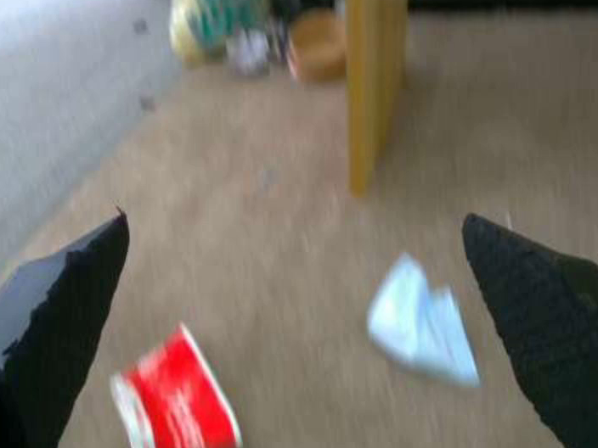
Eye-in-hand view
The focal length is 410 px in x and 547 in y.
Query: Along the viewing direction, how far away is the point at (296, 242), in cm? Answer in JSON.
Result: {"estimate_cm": 66.6}
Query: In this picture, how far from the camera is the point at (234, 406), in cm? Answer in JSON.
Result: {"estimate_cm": 49.6}
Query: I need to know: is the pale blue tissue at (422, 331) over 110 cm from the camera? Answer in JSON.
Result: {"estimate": false}
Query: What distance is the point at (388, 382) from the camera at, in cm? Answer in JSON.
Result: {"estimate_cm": 50.1}
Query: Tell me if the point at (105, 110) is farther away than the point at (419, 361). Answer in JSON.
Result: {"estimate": true}
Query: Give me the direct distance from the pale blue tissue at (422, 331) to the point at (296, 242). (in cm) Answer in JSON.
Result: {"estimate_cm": 24.2}
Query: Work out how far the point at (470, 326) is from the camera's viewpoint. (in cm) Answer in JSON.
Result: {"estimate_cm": 54.0}
